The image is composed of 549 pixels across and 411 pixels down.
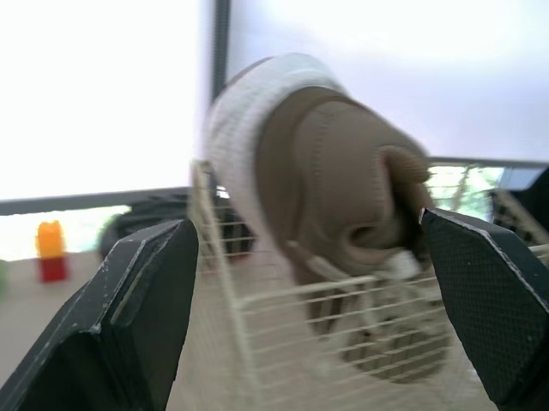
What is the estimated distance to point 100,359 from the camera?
0.186 ft

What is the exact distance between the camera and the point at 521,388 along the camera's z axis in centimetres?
6.2

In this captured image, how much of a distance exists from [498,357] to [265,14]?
653mm

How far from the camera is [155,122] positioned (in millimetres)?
612

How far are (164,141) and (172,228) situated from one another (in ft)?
1.954

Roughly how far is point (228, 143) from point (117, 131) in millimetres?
484

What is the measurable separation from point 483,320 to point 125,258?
0.250 ft

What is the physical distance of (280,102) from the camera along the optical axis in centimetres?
17.5

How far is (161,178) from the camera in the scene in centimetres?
67.1

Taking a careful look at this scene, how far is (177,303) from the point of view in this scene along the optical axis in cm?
7.9

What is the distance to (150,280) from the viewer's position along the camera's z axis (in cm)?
6.6

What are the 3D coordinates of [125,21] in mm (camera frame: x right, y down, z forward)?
(-238, -287, 528)

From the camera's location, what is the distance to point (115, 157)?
61.5 centimetres

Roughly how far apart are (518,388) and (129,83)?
2.062ft

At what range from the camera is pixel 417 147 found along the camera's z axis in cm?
15.3

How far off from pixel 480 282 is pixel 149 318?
0.069m

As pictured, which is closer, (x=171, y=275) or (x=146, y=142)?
(x=171, y=275)

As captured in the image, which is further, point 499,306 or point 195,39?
point 195,39

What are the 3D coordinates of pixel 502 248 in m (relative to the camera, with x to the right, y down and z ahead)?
(0.046, 0.009, 0.068)

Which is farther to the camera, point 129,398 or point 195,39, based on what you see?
point 195,39

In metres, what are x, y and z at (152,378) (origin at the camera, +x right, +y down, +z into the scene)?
(-0.024, 0.034, 0.065)
